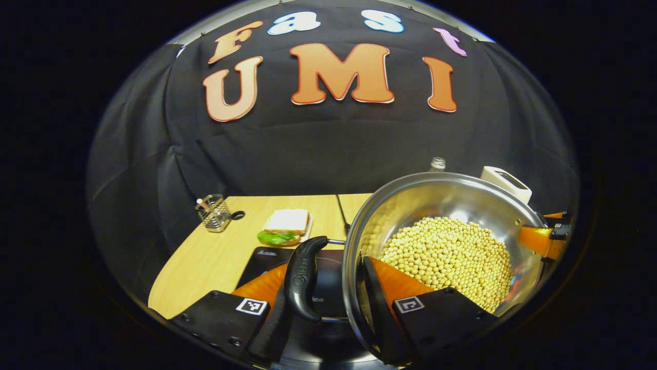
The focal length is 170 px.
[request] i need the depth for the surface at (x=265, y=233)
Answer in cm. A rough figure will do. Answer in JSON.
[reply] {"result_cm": 38}
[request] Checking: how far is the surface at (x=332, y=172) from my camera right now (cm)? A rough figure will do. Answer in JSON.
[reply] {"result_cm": 67}
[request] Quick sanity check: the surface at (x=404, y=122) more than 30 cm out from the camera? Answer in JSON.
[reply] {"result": true}
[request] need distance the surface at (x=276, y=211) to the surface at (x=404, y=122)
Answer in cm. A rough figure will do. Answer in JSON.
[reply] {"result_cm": 59}
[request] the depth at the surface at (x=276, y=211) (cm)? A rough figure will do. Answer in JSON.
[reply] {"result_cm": 45}
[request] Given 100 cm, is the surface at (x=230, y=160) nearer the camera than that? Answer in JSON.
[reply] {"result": true}
